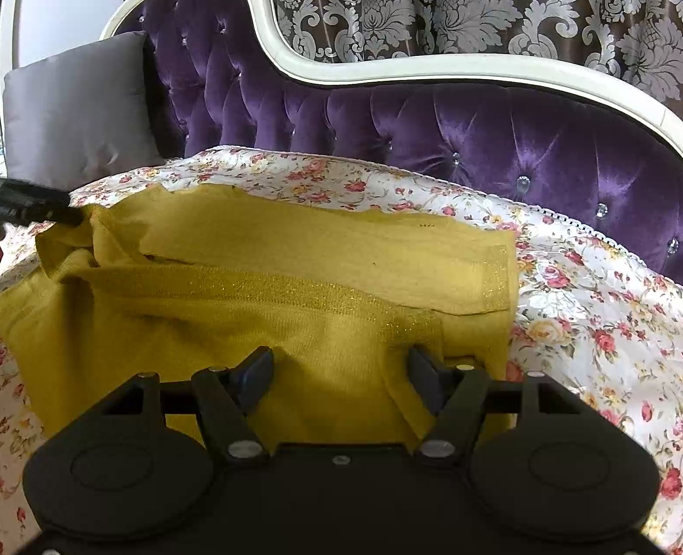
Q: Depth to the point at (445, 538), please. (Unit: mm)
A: 34 millimetres.
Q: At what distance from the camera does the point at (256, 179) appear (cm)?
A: 40.7 centimetres.
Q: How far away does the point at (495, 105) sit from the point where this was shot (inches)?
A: 11.7 inches.
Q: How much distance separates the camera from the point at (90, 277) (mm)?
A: 146 millimetres.
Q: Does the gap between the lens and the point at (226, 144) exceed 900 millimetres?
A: No.
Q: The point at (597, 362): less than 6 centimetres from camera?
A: No.
